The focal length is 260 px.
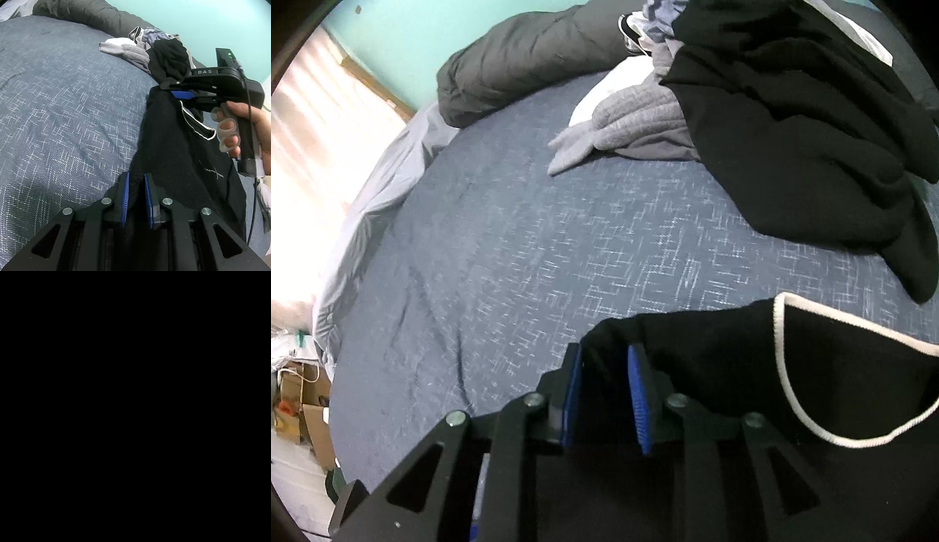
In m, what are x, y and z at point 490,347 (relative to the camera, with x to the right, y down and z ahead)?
(-0.102, 0.055, 0.210)

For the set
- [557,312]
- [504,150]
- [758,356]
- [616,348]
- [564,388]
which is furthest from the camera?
[504,150]

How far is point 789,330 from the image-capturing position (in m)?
0.11

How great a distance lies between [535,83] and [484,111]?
22.2 centimetres

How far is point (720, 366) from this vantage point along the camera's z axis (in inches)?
4.54

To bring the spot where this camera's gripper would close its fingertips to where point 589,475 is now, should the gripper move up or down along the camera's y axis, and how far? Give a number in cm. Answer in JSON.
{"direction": "down", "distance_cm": 7.0}

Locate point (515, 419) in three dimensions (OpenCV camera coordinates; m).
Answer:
(-0.027, 0.040, 0.067)

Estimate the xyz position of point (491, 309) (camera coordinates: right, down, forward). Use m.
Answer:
(-0.109, 0.022, 0.229)

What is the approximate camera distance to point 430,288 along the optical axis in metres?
0.30

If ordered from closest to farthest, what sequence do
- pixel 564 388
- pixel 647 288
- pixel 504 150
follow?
pixel 564 388, pixel 647 288, pixel 504 150

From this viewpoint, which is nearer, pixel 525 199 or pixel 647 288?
pixel 647 288

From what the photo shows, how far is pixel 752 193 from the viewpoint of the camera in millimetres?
154

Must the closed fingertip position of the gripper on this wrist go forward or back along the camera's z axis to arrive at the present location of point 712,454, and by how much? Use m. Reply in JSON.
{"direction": "back", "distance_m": 0.078}

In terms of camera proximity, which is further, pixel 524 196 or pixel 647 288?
pixel 524 196

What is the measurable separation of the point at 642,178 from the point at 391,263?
54.7 cm

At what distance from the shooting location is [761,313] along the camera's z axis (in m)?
0.11

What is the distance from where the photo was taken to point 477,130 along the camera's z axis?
1.785ft

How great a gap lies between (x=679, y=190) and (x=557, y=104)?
359 mm

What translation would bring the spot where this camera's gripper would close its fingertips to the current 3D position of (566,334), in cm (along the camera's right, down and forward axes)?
(-2.8, -0.1, 5.4)

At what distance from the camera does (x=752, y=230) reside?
0.512ft

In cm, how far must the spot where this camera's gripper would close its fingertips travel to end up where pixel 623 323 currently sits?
2.7

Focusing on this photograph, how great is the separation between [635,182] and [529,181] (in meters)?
0.15

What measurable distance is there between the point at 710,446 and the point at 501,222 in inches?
11.88

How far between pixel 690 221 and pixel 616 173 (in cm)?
10.0

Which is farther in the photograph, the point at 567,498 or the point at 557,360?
the point at 557,360

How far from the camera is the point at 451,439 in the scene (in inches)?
2.15

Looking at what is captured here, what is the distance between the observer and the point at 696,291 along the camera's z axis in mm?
157
